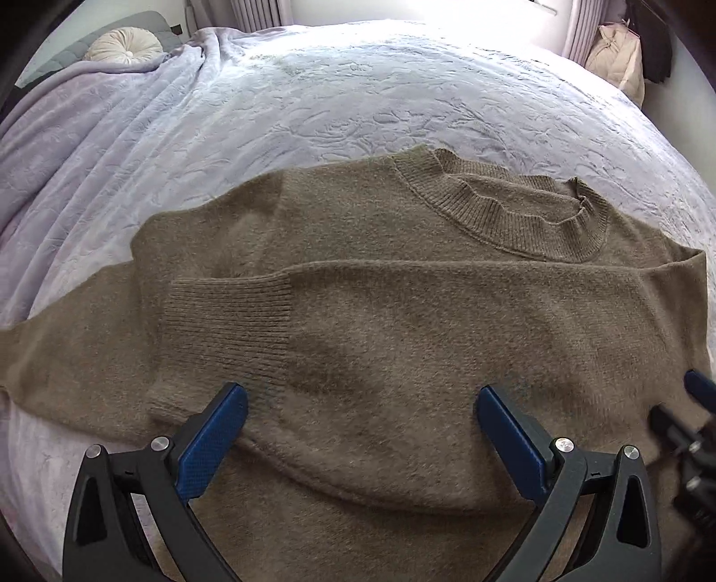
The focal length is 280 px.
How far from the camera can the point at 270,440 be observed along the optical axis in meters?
0.10

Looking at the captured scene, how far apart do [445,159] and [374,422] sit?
17.6 centimetres

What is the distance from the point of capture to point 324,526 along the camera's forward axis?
0.09 m

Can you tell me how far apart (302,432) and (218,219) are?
0.14 metres

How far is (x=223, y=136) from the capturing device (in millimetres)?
246

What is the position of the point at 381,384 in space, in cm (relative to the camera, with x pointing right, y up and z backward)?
(0.9, -3.2, -10.9)

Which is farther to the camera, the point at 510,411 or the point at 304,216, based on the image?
the point at 304,216

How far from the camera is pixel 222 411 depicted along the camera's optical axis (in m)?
0.09

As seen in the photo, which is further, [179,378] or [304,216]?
[304,216]

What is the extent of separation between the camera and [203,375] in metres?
0.12

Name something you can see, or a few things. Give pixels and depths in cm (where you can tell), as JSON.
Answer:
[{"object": "lilac bedspread", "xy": [358, 90], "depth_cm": 25.5}, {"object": "brown sweater", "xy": [381, 314], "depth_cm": 12.2}, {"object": "round cushion", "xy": [125, 45]}]

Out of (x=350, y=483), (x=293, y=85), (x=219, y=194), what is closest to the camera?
(x=350, y=483)

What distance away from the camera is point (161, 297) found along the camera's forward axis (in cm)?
13.4

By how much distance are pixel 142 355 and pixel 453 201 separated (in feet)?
0.69

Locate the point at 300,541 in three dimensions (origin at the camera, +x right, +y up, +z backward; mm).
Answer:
(-25, -98, -82)

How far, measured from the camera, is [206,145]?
24.2 cm

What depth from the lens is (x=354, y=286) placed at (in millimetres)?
130

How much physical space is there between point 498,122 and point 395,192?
172mm
